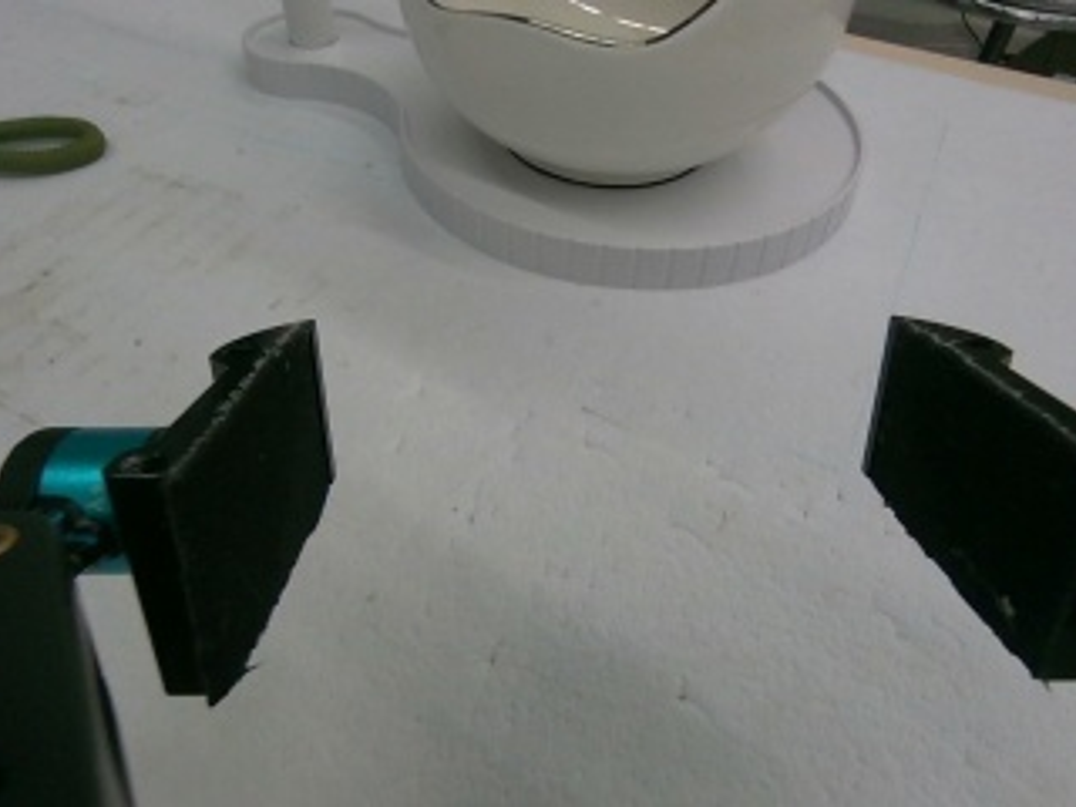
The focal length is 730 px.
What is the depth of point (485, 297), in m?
0.216
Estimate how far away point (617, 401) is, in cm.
19.1
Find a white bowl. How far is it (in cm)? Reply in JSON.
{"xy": [623, 89], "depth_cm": 18.5}
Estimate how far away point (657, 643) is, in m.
0.147
